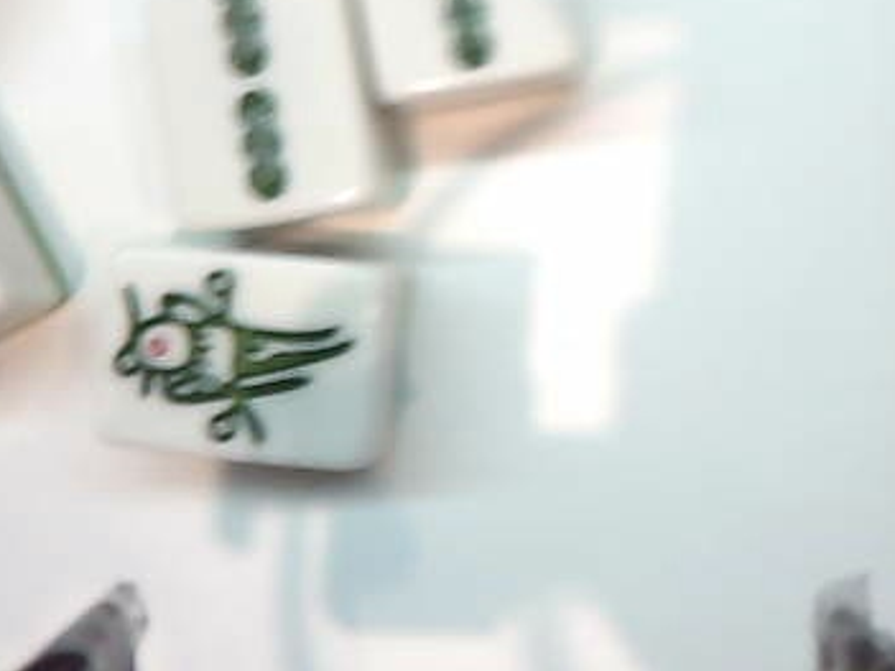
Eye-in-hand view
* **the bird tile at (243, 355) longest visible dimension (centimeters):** 4.7
